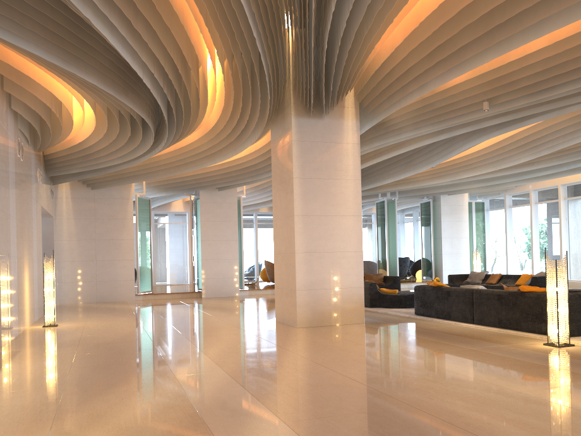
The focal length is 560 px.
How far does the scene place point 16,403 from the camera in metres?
4.58

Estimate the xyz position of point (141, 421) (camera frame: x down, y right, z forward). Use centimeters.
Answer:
(144, -105, 390)

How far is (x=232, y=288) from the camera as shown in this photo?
1863 cm

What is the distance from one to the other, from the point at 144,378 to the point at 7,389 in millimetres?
1205

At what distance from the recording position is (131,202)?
18139mm

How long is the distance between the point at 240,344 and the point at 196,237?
12.0 meters

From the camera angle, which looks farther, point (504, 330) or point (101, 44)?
point (504, 330)

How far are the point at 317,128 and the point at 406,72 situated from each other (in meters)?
1.91

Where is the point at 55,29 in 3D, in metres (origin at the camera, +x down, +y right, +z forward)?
(-2.11, -2.64, 6.54)

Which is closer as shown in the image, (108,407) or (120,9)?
(108,407)

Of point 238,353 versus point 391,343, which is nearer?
point 238,353

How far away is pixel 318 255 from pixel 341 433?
6017 mm

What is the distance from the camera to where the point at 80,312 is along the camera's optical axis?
543 inches

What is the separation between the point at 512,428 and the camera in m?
3.44

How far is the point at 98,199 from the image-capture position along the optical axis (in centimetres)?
1784

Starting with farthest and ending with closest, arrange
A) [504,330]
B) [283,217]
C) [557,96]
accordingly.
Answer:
[283,217] → [557,96] → [504,330]

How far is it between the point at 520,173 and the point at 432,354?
12.7m

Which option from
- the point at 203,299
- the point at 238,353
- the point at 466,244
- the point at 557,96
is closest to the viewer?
the point at 238,353

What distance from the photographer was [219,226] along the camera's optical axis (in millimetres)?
18663

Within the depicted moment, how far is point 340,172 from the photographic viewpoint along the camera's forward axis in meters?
9.69

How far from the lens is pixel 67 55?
695 centimetres

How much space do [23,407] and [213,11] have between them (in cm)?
462

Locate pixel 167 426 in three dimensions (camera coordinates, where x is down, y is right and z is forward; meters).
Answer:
(1.42, -0.84, 3.77)
